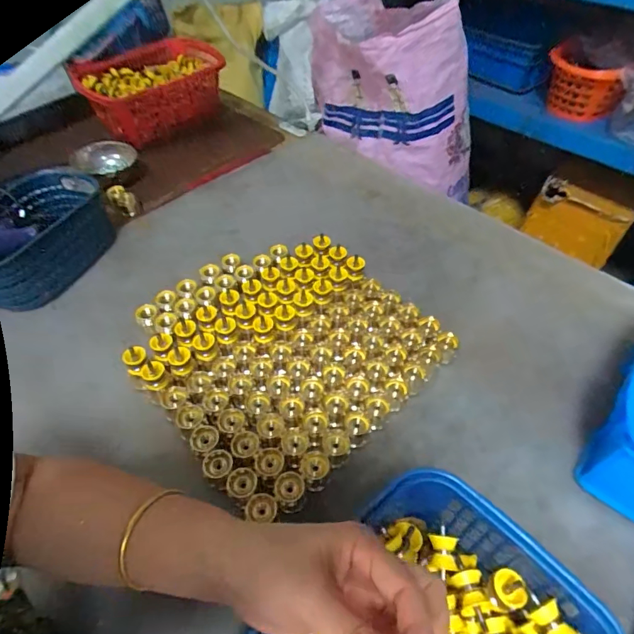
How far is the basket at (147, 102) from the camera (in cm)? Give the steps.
Endpoints: (77, 93), (222, 55)
Real size ≈ 31.7 cm
Size in pixels = √((222 - 77)² + (93 - 55)²) = 150 px
Focal length ≈ 420 px
Depth = focal length × real size / size in pixels = 420 × 31.7 / 150 = 88.8 cm
